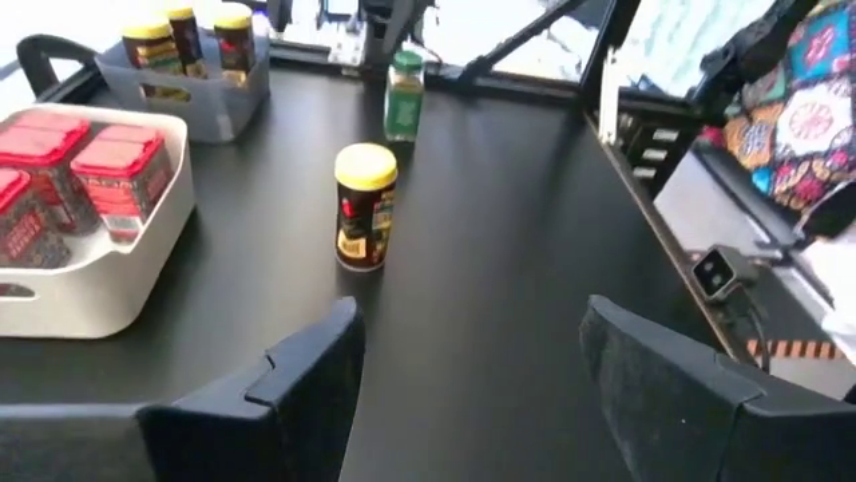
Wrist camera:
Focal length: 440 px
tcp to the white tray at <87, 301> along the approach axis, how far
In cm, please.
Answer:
The white tray at <87, 301> is 16.1 cm ahead.
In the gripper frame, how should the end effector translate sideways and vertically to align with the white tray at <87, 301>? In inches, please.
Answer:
Move the gripper 9.5 in to the left and 3.0 in down.
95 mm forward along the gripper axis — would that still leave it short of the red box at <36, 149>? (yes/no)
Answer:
yes
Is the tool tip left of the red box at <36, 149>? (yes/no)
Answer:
no
